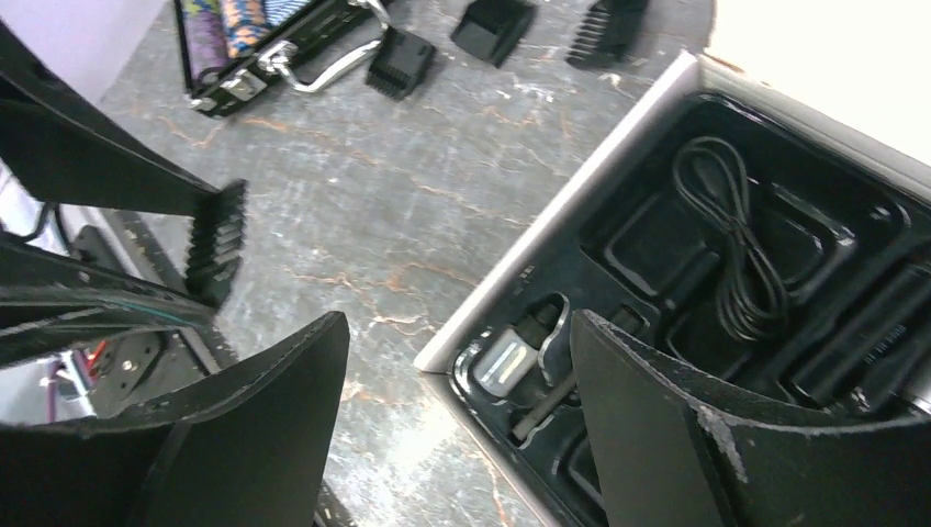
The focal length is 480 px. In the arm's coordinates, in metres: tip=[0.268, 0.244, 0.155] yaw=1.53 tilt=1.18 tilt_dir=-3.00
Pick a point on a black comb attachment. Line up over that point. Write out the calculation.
Black comb attachment: at (217, 230)
Spot straight below the gripper: (537, 344)
Error right in the picture ≈ -0.108 m
Error up in the picture ≈ 0.043 m
Picture right, in the arm's axes = (cos(yaw), sin(yaw)) = (cos(1.53), sin(1.53)) = (0.041, 0.999)
Picture up, in the arm's axes = (-sin(yaw), cos(yaw)) = (-0.999, 0.041)
Move = error right × picture right + error up × picture up = -0.108 × (0.041, 0.999) + 0.043 × (-0.999, 0.041) = (-0.047, -0.106) m
New position = tip + move = (0.268, 0.244) + (-0.047, -0.106) = (0.221, 0.138) m
Distance to move = √((-0.047)² + (-0.106)²) = 0.116 m
Lined up already (within 0.02 m)? 0.116 ≥ 0.02, so no
